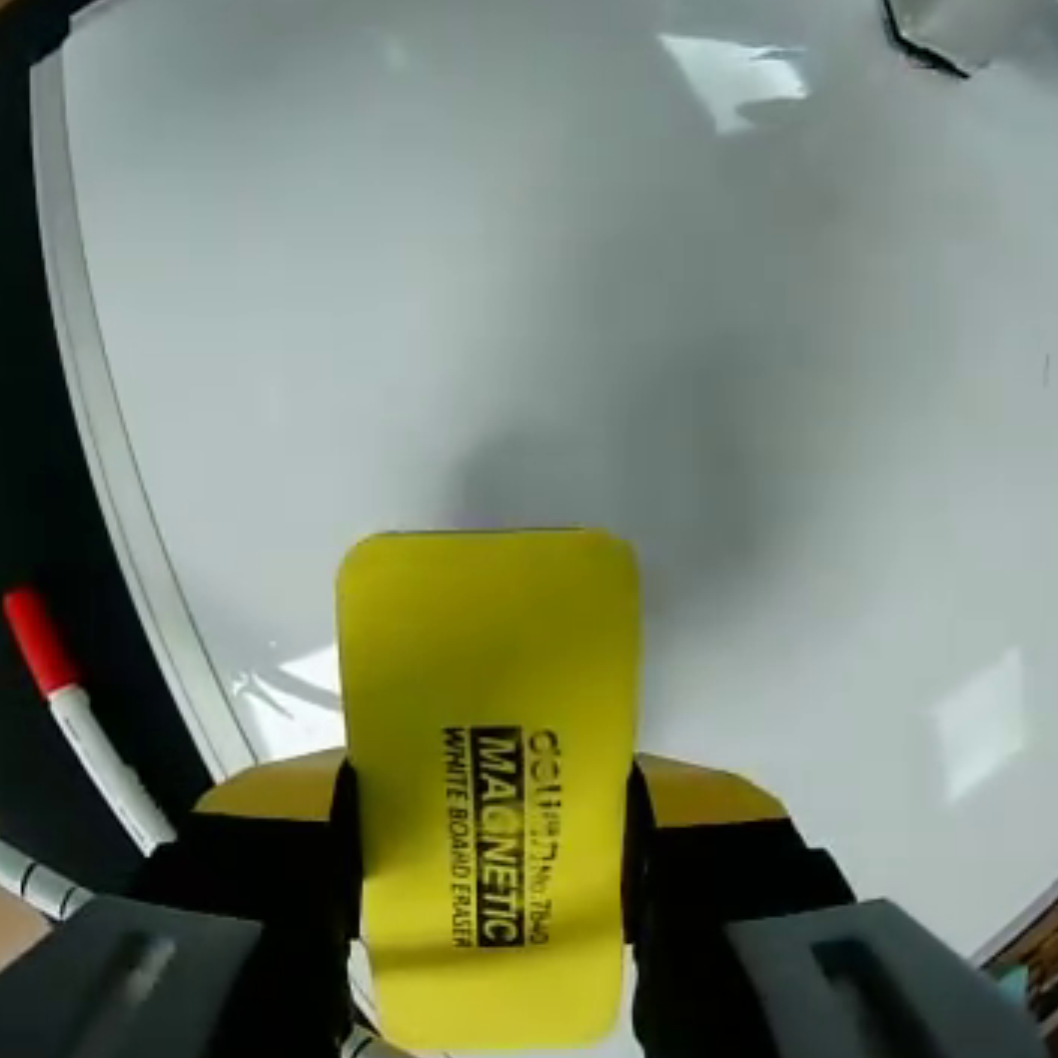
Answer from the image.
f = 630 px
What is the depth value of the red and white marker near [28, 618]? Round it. 0.17 m.
